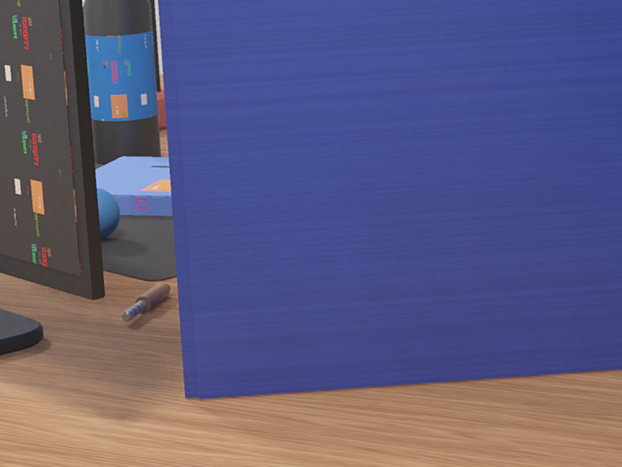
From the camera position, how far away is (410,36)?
3.590ft

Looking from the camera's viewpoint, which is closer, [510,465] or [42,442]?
[510,465]

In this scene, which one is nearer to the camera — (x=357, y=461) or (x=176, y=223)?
(x=357, y=461)

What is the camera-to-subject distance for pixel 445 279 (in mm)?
1126

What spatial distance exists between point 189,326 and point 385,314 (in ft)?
0.356

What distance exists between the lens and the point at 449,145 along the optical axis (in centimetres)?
110.9

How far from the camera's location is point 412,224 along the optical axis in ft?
3.666

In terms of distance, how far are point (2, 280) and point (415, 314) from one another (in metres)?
0.402

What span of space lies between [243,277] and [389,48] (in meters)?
0.148

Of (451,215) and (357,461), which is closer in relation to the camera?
(357,461)

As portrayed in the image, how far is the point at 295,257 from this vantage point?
111.7 cm

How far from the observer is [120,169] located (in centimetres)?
170.6

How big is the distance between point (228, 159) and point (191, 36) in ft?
0.228

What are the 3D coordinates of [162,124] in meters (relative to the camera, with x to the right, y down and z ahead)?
(-0.144, -0.105, 1.971)

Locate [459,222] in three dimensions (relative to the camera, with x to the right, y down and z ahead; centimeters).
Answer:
(8.1, -0.6, 111.9)

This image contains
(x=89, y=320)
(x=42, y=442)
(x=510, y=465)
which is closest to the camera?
(x=510, y=465)

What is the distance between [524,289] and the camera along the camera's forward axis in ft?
3.708

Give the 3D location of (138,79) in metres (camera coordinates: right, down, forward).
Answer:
(-0.152, -0.136, 1.793)

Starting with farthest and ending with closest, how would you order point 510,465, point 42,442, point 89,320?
point 89,320, point 42,442, point 510,465

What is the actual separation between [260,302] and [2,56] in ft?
0.635

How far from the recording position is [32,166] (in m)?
1.078

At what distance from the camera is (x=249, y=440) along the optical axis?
1062 millimetres

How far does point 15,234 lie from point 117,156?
703 millimetres
